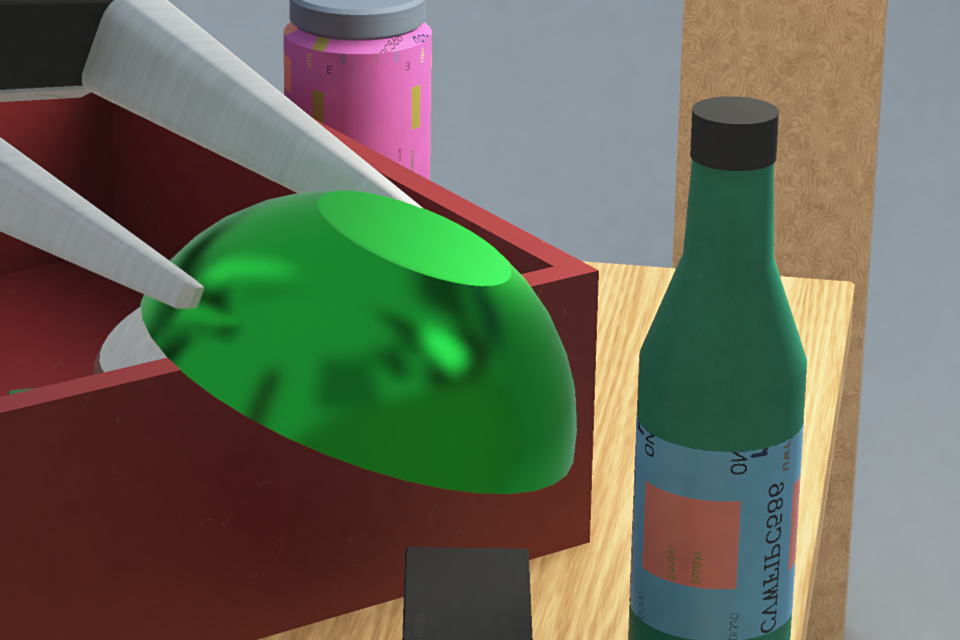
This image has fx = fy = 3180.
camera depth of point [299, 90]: 58.5 inches
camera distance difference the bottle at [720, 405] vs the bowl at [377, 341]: 22.1 inches
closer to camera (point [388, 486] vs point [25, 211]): point [25, 211]
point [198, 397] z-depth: 46.0 inches
